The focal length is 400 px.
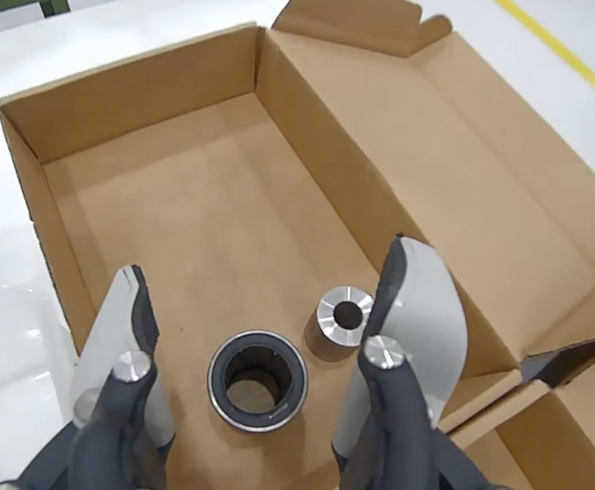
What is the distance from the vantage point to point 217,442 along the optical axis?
24.0 cm

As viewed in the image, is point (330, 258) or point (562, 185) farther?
point (562, 185)

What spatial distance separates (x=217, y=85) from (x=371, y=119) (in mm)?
142

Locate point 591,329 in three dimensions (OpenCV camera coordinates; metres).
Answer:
(0.166, 0.048, 0.226)

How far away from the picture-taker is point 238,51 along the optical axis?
0.335 meters

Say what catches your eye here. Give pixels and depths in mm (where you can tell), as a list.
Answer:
- small silver bushing [344,323]: 250 mm
- black ring-shaped bearing [255,381]

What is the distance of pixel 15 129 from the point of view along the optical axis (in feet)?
0.900

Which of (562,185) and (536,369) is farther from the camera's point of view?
(562,185)

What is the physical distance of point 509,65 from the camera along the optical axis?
150.6 centimetres

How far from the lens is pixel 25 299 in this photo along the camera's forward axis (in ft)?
0.564

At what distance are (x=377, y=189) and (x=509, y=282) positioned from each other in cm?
10.6

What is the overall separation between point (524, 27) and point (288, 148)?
1.797 metres

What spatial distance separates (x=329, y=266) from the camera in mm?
306

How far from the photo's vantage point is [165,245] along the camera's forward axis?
0.296m

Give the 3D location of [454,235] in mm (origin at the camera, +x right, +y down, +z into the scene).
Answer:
(100, -6, 262)

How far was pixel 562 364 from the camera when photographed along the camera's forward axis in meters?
0.223

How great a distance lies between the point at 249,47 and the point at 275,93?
0.143 ft

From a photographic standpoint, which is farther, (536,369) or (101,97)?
(101,97)
